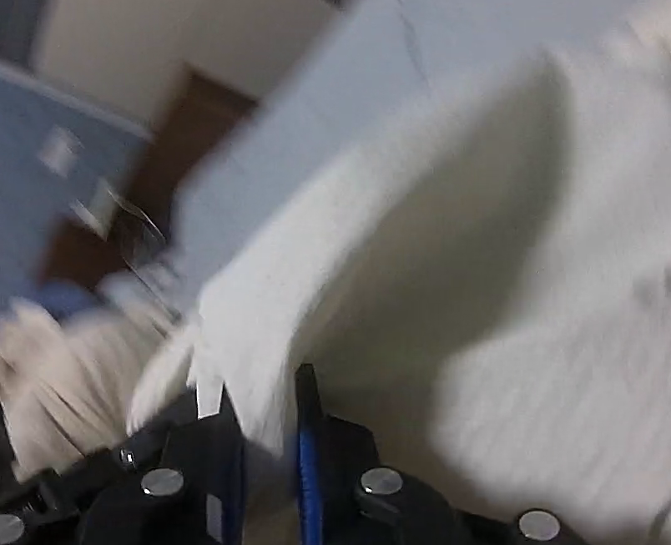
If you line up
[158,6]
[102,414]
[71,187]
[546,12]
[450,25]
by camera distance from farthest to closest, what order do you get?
[71,187] → [158,6] → [102,414] → [450,25] → [546,12]

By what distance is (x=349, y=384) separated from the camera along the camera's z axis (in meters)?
0.137

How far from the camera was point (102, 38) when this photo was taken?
1.524 m

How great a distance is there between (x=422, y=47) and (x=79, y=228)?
1.326 meters

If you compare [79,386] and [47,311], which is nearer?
[79,386]

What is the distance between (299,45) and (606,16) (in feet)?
4.311

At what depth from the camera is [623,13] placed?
0.369 m

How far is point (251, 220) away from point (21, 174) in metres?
1.121

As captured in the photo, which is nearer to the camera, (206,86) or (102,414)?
(102,414)

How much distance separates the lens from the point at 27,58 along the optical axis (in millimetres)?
1580

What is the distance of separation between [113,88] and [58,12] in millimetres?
388

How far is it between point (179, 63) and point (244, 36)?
275 millimetres

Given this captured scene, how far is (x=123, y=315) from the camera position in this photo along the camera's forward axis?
96.1 centimetres

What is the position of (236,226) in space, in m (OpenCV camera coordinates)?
(-0.204, -0.095, 1.053)

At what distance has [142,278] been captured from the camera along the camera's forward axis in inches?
55.49

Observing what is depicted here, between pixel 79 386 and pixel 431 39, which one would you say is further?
pixel 79 386

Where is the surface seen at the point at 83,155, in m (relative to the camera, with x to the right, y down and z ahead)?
(-0.934, -0.439, 1.729)

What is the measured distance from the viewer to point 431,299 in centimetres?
14.3

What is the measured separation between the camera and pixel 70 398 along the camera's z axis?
748mm

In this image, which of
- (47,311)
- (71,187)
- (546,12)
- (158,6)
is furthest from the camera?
(71,187)

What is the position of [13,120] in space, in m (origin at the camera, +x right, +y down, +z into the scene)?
(-1.193, -0.572, 1.597)

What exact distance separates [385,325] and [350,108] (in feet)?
2.286

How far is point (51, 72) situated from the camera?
1649 mm
